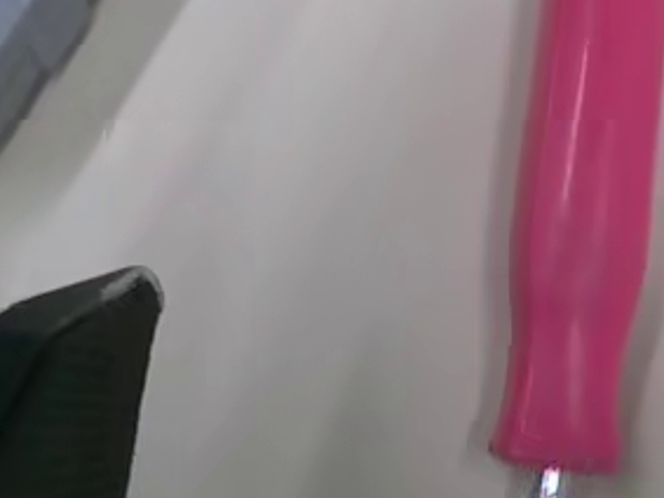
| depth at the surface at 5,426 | 7 cm |
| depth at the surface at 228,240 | 16 cm |
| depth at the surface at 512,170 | 16 cm |
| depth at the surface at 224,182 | 16 cm |
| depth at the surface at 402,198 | 16 cm |
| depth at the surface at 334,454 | 15 cm |
